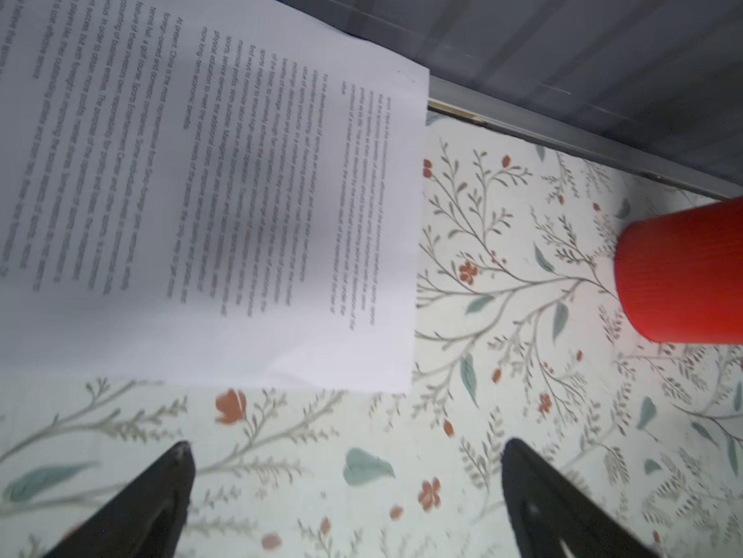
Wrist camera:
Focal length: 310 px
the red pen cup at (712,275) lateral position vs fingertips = Right by 25.6 cm.
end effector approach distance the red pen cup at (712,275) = 13.0 cm.
